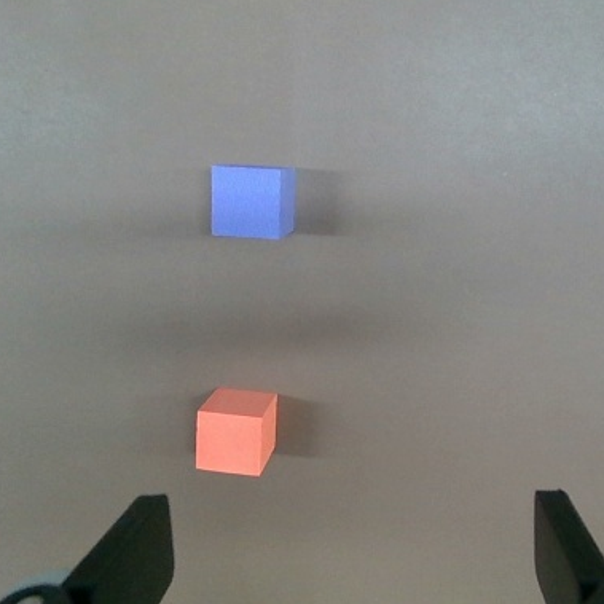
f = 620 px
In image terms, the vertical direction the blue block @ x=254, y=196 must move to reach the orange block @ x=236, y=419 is down.
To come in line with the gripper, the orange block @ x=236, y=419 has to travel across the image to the right.
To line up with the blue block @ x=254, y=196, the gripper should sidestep left.
